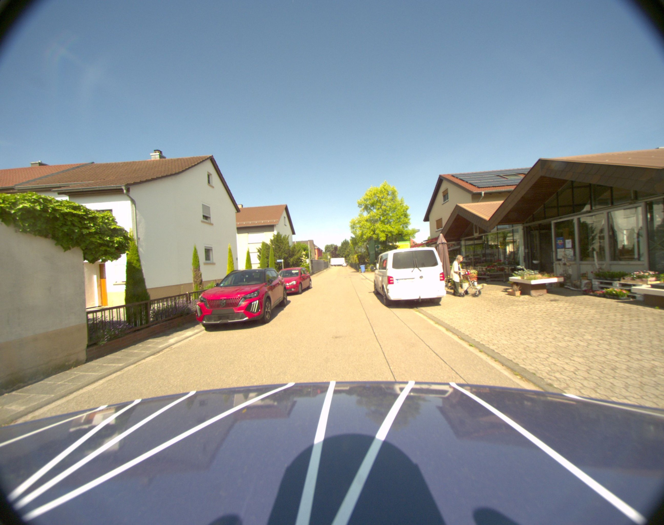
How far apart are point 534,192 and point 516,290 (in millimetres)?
3829

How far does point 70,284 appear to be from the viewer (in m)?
4.00

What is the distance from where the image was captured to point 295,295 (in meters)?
13.5

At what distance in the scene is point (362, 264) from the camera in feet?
131

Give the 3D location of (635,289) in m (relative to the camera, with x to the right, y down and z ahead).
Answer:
(8.11, 0.66, 6.25)

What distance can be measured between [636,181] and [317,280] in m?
20.9

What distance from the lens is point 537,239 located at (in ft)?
36.0

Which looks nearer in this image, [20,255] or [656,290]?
[20,255]

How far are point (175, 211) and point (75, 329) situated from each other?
10144 mm

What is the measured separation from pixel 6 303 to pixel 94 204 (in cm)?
913

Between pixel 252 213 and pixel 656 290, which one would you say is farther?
pixel 252 213

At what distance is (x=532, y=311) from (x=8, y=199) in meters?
24.6

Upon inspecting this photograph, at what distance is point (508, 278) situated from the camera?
12.3m

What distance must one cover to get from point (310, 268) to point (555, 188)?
25.8m

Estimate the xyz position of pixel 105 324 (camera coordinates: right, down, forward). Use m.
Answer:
(-4.47, 1.17, 4.57)

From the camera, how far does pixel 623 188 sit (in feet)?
18.4

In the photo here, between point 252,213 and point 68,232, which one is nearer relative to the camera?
point 68,232

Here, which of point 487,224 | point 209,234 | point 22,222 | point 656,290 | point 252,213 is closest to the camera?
point 22,222

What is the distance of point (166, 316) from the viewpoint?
633cm

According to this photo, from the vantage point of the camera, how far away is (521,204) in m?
9.49

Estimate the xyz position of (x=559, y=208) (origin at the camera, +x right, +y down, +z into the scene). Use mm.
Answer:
(9481, -2394, 9796)

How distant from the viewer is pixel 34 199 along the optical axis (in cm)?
1261

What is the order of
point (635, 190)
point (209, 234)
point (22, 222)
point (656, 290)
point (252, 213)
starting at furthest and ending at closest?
1. point (252, 213)
2. point (209, 234)
3. point (656, 290)
4. point (635, 190)
5. point (22, 222)
